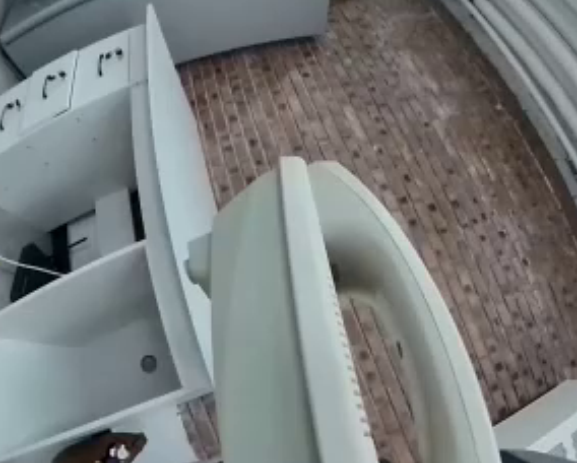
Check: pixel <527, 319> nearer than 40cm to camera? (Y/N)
N.
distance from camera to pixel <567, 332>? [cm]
Close to 98.8cm.
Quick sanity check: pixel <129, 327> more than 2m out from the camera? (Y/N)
N.
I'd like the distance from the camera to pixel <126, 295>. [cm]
I'd estimate 81.4cm.
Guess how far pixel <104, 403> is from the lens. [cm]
It's roughly 92.7cm from the lens.
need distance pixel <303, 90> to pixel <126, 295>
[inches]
~47.6in
